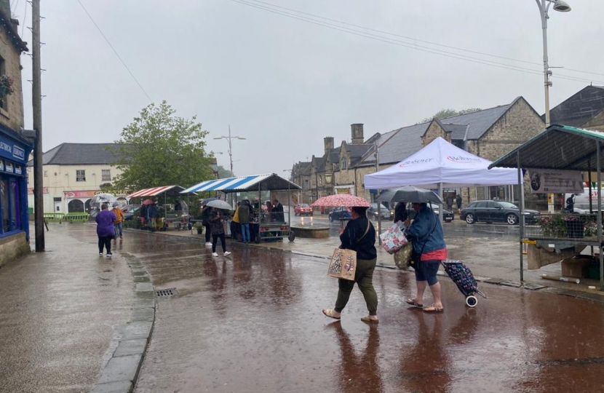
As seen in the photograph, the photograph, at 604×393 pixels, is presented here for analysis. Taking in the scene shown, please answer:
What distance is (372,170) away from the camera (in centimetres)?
5059

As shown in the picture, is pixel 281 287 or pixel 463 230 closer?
pixel 281 287

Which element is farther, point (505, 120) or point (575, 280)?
point (505, 120)

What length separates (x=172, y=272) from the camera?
11664 millimetres

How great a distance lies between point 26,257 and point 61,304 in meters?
7.73

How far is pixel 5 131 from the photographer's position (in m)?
12.9

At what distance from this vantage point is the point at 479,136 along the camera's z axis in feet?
133

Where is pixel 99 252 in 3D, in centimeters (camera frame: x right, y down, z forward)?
(-641, 178, 1531)

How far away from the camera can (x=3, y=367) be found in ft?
16.5

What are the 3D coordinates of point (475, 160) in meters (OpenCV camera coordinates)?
(5.05, -1.05, 14.08)

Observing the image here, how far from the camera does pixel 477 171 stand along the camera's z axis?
13406 millimetres

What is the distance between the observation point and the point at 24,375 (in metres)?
4.79

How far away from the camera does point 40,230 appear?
1590cm

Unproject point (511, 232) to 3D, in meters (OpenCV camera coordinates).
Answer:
(8.97, 1.54, 20.75)

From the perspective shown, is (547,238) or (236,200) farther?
(236,200)

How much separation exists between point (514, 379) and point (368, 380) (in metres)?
1.38

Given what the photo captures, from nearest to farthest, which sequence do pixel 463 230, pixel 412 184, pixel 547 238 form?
pixel 547 238 → pixel 412 184 → pixel 463 230

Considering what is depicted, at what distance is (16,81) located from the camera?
15.2 meters

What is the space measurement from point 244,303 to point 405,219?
3.02 meters

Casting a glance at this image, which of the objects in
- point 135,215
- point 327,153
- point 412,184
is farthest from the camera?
point 327,153

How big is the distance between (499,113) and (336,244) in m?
30.6

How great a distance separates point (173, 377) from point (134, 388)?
1.27 ft

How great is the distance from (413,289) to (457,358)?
3890 mm
